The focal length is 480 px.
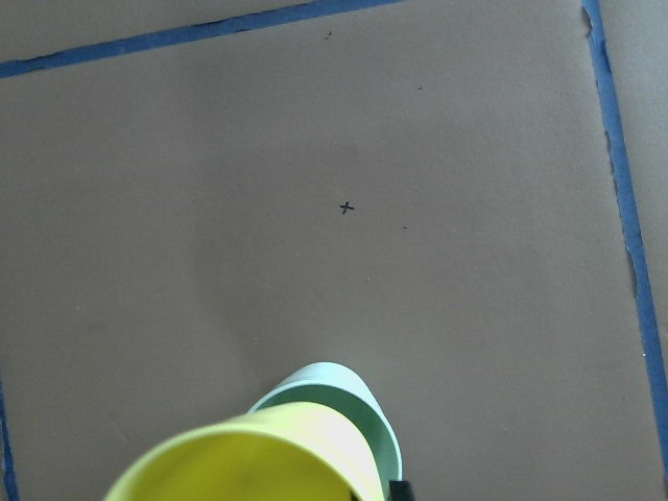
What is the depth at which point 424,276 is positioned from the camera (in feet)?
0.960

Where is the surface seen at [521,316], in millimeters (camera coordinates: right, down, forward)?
(112, 41, 290)

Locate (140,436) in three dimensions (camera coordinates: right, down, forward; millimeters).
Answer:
(-121, 117, 299)

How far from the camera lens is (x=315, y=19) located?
0.296m

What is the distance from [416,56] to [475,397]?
0.687 ft

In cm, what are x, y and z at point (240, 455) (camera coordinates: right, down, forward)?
(-3.6, 7.9, 18.5)

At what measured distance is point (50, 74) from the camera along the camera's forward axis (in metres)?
0.303

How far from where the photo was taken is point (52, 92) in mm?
303

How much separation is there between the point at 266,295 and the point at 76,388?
0.436ft

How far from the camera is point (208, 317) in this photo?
0.298 meters

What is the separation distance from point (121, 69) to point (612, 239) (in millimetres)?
318

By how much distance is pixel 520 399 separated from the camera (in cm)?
29.0

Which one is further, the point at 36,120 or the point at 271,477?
the point at 36,120

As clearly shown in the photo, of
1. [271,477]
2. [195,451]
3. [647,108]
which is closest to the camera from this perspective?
[195,451]

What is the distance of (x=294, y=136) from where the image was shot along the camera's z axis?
297 mm

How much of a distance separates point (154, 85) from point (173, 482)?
0.235 m

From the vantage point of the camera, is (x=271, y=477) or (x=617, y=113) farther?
(x=617, y=113)

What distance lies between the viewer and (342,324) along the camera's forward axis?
11.59 inches

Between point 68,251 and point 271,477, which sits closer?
point 271,477

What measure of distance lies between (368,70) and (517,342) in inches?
7.40

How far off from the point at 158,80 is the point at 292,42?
8.7 centimetres

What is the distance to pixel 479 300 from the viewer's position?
0.956 feet

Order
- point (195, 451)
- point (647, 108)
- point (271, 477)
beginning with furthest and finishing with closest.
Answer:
point (647, 108) > point (271, 477) > point (195, 451)
